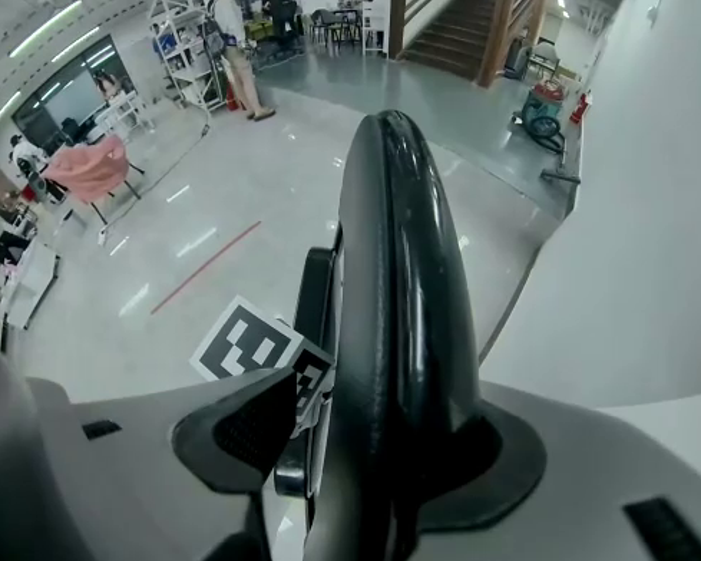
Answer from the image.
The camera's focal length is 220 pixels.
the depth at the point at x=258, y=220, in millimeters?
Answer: 1305 millimeters or so.
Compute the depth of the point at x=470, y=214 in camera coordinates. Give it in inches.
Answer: Depth: 49 inches.
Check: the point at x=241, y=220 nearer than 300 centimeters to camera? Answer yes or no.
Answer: Yes.
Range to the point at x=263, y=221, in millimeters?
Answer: It's roughly 1297 millimeters from the lens.
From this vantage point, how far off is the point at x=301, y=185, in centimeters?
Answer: Approximately 141 centimeters.
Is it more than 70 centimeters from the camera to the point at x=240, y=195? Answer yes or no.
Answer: Yes.
